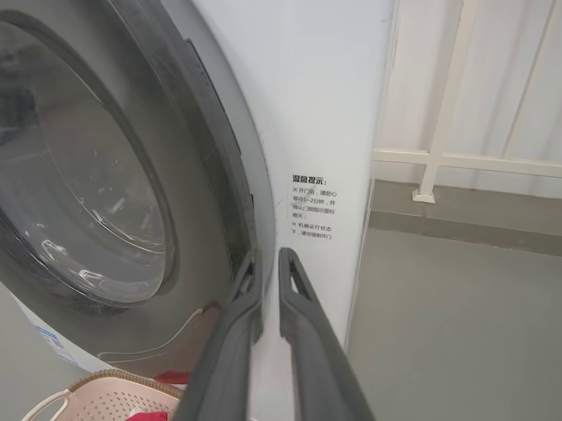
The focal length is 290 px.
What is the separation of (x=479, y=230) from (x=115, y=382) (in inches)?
43.36

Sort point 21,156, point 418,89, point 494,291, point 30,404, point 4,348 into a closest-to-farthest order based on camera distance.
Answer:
point 21,156 < point 30,404 < point 4,348 < point 494,291 < point 418,89

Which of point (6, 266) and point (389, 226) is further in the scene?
point (389, 226)

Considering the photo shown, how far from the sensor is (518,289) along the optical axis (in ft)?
2.659

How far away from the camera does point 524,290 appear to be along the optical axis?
2.645ft

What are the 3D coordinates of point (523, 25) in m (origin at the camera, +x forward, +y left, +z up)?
(0.862, -0.693, 0.531)

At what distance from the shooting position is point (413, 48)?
97.0cm

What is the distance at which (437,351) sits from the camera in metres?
0.634

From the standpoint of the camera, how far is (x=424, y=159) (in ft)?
3.452

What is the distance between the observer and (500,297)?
78.2 cm

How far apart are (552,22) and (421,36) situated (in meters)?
0.337

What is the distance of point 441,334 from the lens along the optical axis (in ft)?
2.216

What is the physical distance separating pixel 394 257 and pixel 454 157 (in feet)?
1.386

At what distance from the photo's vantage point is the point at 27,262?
0.350 meters

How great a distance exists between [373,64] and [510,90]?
41.88 inches

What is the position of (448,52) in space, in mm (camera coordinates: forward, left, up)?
(939, -517, 488)

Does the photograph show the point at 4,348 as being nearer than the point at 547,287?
Yes
